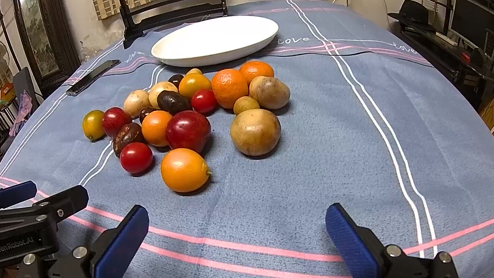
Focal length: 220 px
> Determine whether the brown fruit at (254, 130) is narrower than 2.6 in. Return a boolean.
true
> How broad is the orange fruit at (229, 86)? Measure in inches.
1.5
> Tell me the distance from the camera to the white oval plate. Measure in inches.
16.6
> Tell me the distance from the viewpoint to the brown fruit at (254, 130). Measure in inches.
6.9
